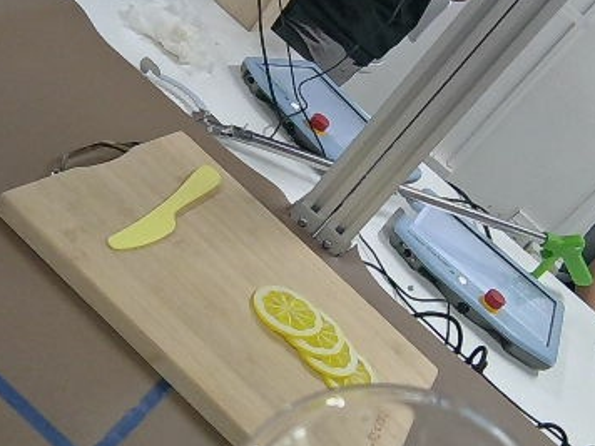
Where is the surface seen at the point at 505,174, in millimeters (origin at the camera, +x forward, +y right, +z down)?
(2627, 712, -166)

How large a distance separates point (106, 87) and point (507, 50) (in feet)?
1.231

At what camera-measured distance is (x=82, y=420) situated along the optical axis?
46.1 centimetres

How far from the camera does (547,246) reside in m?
1.263

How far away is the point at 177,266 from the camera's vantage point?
0.584 meters

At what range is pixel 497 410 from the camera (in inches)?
29.36

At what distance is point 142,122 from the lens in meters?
0.737

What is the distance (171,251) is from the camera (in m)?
0.593

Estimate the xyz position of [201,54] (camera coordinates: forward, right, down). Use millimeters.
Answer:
(1153, -144, -253)

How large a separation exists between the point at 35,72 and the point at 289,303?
0.308m

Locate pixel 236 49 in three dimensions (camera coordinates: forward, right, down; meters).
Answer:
(1.292, -0.102, -0.292)

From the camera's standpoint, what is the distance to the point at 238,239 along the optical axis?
0.658m

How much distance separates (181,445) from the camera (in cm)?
49.1

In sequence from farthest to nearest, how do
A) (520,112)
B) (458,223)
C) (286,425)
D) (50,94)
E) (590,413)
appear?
(520,112) → (458,223) → (590,413) → (50,94) → (286,425)

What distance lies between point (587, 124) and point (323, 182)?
1.988 m

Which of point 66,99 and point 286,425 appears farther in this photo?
point 66,99

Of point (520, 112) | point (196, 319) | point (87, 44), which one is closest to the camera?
point (196, 319)

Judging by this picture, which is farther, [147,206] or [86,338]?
[147,206]

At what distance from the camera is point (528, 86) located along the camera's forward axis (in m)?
2.501

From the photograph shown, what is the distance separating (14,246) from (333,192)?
0.309 meters

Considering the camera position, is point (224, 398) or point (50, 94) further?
point (50, 94)

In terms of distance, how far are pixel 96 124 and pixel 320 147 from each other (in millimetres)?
485

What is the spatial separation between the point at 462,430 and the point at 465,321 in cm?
91.0
